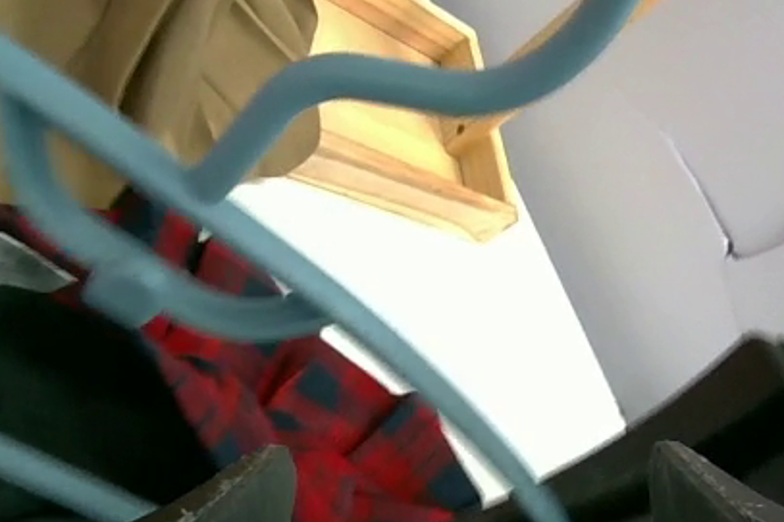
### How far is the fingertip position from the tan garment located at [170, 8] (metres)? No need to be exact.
The gap is 0.32 m.

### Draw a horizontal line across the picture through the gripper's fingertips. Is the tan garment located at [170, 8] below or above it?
The tan garment located at [170, 8] appears above the gripper's fingertips in the picture.

